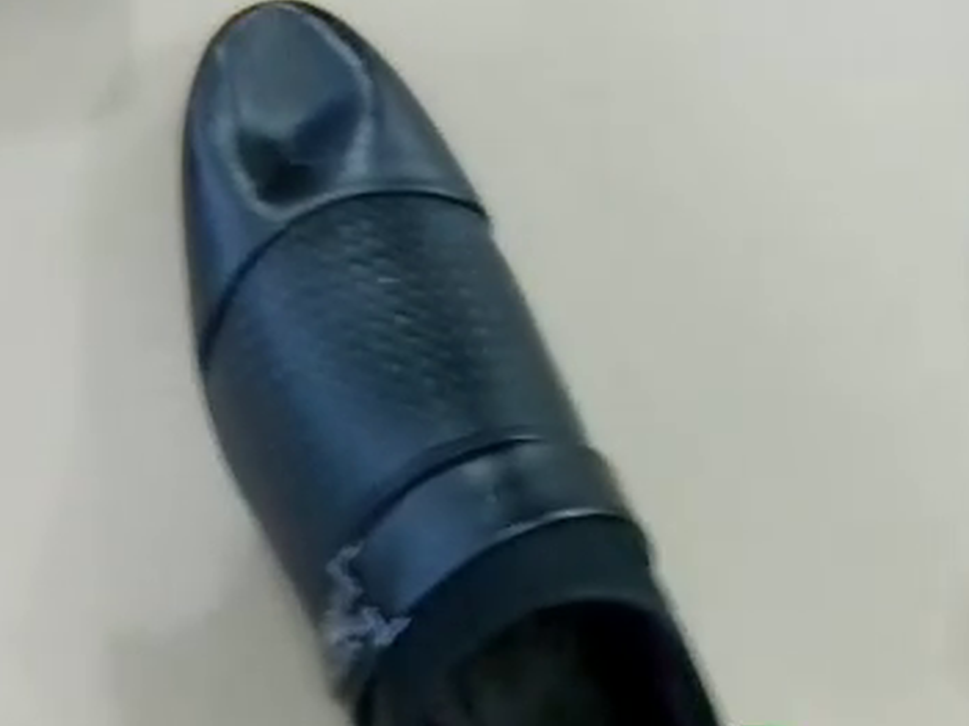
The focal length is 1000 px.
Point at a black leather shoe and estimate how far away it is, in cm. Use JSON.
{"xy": [448, 525], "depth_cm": 21.4}
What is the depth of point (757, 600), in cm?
31.3
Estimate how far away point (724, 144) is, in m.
0.298
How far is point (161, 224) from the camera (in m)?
0.278
